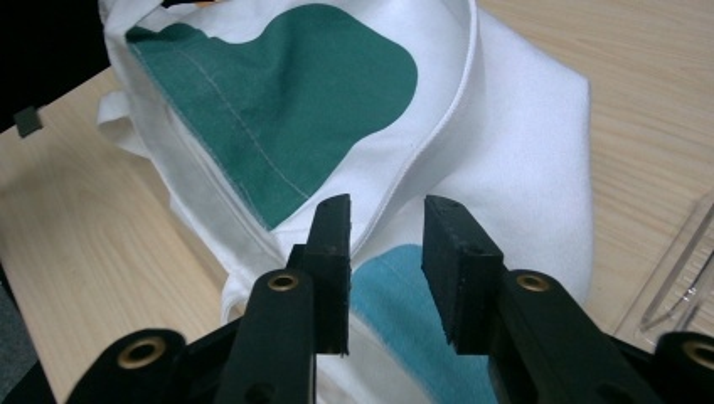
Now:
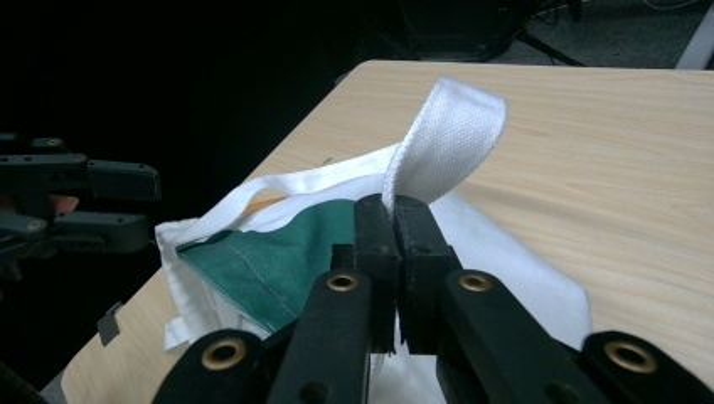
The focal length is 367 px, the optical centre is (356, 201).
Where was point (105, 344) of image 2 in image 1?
[23, 136]
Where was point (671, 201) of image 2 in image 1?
[680, 64]
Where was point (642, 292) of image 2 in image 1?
[632, 135]
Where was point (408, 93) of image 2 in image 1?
out of view
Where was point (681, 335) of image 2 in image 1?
[660, 172]
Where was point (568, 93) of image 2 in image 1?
out of view
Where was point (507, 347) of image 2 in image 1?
on the gripper
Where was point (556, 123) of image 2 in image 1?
out of view
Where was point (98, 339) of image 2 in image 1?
[15, 131]
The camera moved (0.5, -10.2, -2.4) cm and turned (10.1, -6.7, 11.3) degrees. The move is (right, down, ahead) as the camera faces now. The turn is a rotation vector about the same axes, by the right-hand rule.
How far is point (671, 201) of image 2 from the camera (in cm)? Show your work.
Match in image 1: (680, 64)
Lens distortion: small
Corrected for the turn = (680, 64) rotated by (-10.1, 6.7, -11.3) degrees = (709, 56)
Shift in y = 56 − 201 = -145 px
Pixels from centre = 56 − 201 = -145 px
Depth = (focal length × move down − pixels from centre × move ahead) / shift = (367 × (-10.2) − (-145) × (-2.4)) / (-145) = (-3743.4 − 348) / (-145) = -4091.4 / (-145) = 28.2 cm
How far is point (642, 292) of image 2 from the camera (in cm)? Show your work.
Match in image 1: (632, 135)
Lens distortion: small
Corrected for the turn = (632, 135) rotated by (-10.1, 6.7, -11.3) degrees = (682, 136)
Shift in y = 136 − 292 = -156 px
Pixels from centre = 136 − 201 = -65 px
Depth = (focal length × move down − pixels from centre × move ahead) / shift = (367 × (-10.2) − (-65) × (-2.4)) / (-156) = (-3743.4 − 156) / (-156) = -3899.4 / (-156) = 25.0 cm
